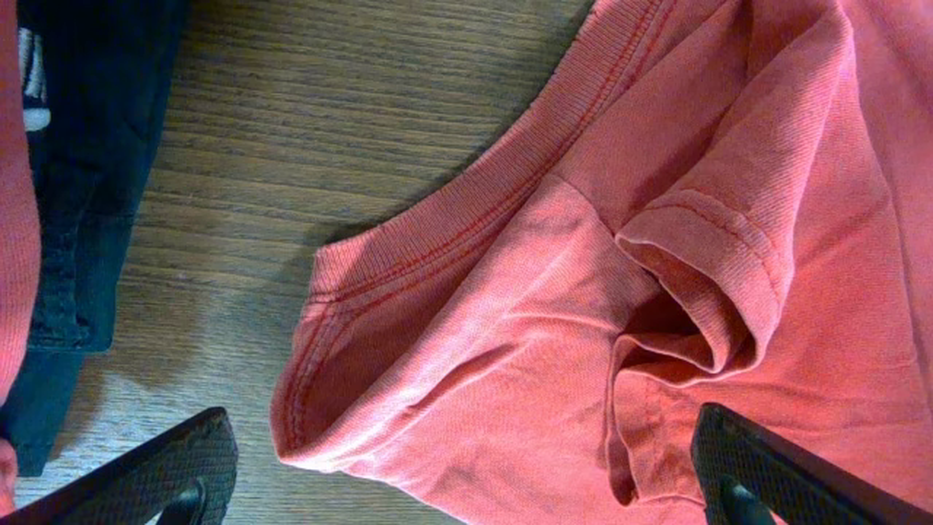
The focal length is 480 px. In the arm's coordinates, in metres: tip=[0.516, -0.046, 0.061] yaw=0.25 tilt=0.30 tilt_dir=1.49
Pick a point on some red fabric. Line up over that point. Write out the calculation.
Red fabric: pixel (662, 263)
Spot straight below the gripper: (448, 346)
Gap right in the picture ≈ 0.058 m
Gap up in the picture ≈ 0.029 m
Picture right, in the arm's axes = (cos(yaw), sin(yaw)) = (cos(0.25), sin(0.25)) = (0.969, 0.247)
Picture up, in the arm's axes = (-sin(yaw), cos(yaw)) = (-0.247, 0.969)
Move = gap right · picture right + gap up · picture up = 0.058 · (0.969, 0.247) + 0.029 · (-0.247, 0.969) = (0.049, 0.042) m
Target = tip + move = (0.516, -0.046) + (0.049, 0.042) = (0.565, -0.004) m
Distance to move = √(0.049² + 0.042²) = 0.065 m
Already lined up (within 0.02 m)? 0.065 ≥ 0.02, so no
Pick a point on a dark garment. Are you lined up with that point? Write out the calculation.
Dark garment: pixel (108, 37)
Spot straight below the gripper: (448, 346)
Gap right in the picture ≈ -0.082 m
Gap up in the picture ≈ 0.083 m
Picture right, in the arm's axes = (cos(yaw), sin(yaw)) = (cos(0.25), sin(0.25)) = (0.969, 0.247)
Picture up, in the arm's axes = (-sin(yaw), cos(yaw)) = (-0.247, 0.969)
Move = gap right · picture right + gap up · picture up = -0.082 · (0.969, 0.247) + 0.083 · (-0.247, 0.969) = (-0.100, 0.060) m
Target = tip + move = (0.516, -0.046) + (-0.100, 0.060) = (0.416, 0.014) m
Distance to move = √((-0.100)² + 0.060²) = 0.117 m
Lined up (within 0.02 m)? 0.117 ≥ 0.02, so no
